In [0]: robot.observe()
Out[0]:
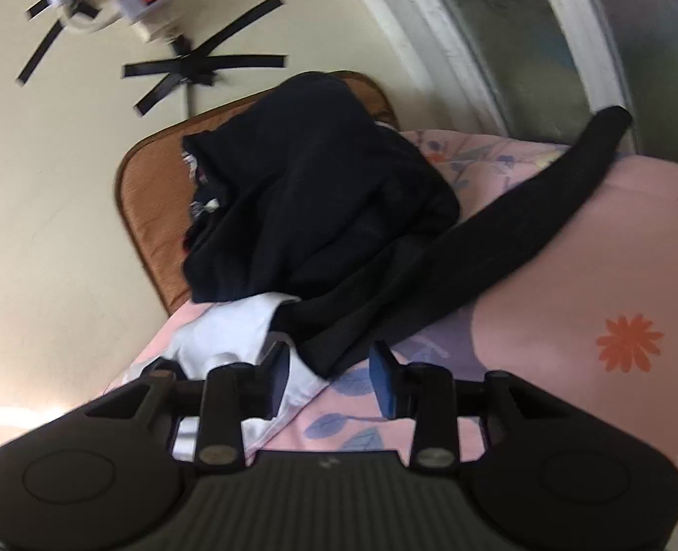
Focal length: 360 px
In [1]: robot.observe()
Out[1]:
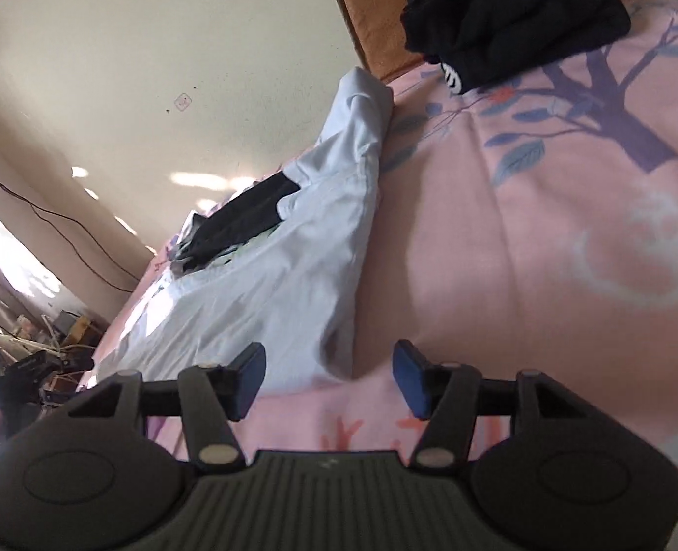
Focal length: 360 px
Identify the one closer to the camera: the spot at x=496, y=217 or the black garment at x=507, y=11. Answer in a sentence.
Out of the spot at x=496, y=217 and the black garment at x=507, y=11, closest to the camera is the spot at x=496, y=217.
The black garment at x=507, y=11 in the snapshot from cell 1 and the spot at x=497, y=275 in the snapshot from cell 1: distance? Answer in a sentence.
A string stretched from the black garment at x=507, y=11 in the snapshot from cell 1 to the spot at x=497, y=275 in the snapshot from cell 1 would measure 0.223 m.
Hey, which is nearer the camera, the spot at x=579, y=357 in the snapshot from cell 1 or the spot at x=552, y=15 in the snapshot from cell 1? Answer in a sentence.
Weighing the spot at x=579, y=357 in the snapshot from cell 1 against the spot at x=552, y=15 in the snapshot from cell 1 for camera distance, the nearer is the spot at x=579, y=357 in the snapshot from cell 1.
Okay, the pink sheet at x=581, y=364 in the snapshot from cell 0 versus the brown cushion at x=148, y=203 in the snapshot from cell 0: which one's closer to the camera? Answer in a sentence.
Measured from the camera, the closer of the pink sheet at x=581, y=364 in the snapshot from cell 0 and the brown cushion at x=148, y=203 in the snapshot from cell 0 is the pink sheet.
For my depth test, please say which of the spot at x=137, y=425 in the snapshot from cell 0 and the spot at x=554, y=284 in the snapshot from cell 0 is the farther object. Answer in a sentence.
In terms of distance to the camera, between the spot at x=137, y=425 in the snapshot from cell 0 and the spot at x=554, y=284 in the snapshot from cell 0 the larger belongs to the spot at x=554, y=284 in the snapshot from cell 0.
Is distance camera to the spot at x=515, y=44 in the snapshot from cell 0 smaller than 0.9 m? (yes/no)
yes
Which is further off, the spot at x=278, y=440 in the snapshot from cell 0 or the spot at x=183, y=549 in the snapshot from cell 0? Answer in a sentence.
Checking the spot at x=278, y=440 in the snapshot from cell 0 against the spot at x=183, y=549 in the snapshot from cell 0, the farther from the camera turns out to be the spot at x=278, y=440 in the snapshot from cell 0.
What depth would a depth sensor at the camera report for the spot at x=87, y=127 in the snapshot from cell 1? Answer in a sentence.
The scene depth at the spot at x=87, y=127 in the snapshot from cell 1 is 0.615 m.
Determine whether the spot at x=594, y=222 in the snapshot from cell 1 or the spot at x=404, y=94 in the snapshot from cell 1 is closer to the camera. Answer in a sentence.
For the spot at x=594, y=222 in the snapshot from cell 1 versus the spot at x=404, y=94 in the snapshot from cell 1, closer to the camera is the spot at x=594, y=222 in the snapshot from cell 1.
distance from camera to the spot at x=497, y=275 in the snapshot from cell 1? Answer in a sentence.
Seen from the camera, the spot at x=497, y=275 in the snapshot from cell 1 lies at a depth of 0.146 m.
